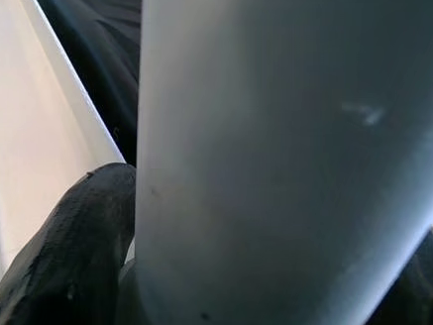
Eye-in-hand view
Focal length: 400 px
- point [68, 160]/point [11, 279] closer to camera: Point [11, 279].
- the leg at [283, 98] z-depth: 5 centimeters.
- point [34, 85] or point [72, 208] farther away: Point [34, 85].
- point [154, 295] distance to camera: 7 centimeters.
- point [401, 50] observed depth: 4 centimeters.
